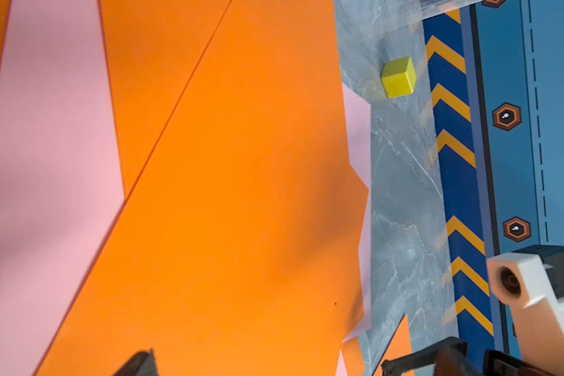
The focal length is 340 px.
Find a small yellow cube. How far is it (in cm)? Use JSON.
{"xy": [398, 75], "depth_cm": 38.1}
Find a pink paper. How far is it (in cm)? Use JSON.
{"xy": [52, 191], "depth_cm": 11.9}
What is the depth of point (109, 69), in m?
0.138
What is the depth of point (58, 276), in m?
0.119
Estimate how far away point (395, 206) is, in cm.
40.4
